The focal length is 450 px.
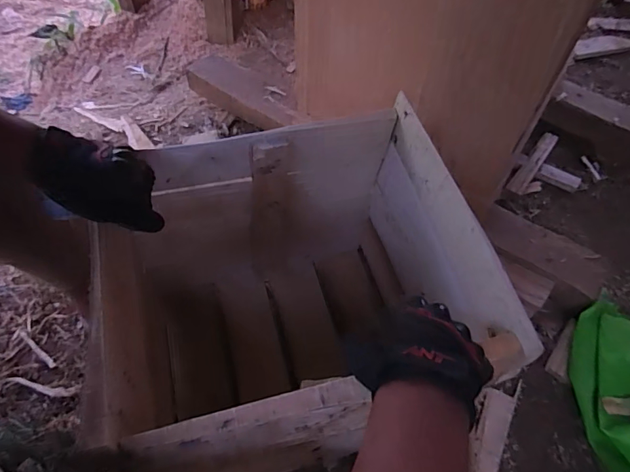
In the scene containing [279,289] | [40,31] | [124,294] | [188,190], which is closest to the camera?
[188,190]

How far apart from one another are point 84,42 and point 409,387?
1.752m

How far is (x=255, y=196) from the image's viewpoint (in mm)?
678

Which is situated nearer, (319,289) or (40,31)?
(319,289)

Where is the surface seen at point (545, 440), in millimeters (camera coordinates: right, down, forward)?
(398, 352, 767)

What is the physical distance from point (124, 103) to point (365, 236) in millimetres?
962

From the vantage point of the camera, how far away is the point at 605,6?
148.6 cm

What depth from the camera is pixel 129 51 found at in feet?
5.177

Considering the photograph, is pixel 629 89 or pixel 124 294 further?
pixel 629 89

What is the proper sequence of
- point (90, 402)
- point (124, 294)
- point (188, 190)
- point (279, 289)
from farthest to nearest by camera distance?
point (279, 289) → point (124, 294) → point (188, 190) → point (90, 402)

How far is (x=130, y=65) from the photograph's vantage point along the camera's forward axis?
154.4 cm

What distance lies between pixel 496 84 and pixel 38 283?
0.902m

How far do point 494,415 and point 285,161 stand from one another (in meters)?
0.570

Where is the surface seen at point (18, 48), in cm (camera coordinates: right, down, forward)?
(-124.4, -78.6, 193.5)

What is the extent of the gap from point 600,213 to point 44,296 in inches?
47.54

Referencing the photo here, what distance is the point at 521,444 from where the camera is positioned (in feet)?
2.506

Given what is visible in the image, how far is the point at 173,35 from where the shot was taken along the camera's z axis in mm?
1538

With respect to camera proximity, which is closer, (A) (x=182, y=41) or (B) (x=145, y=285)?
(B) (x=145, y=285)

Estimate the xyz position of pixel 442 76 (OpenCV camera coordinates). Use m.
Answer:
(0.212, -0.264, 0.758)

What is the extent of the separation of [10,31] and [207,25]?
4.214 ft

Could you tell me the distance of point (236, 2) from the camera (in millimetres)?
1350

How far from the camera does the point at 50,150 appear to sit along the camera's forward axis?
0.470 m

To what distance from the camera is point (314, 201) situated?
751 mm
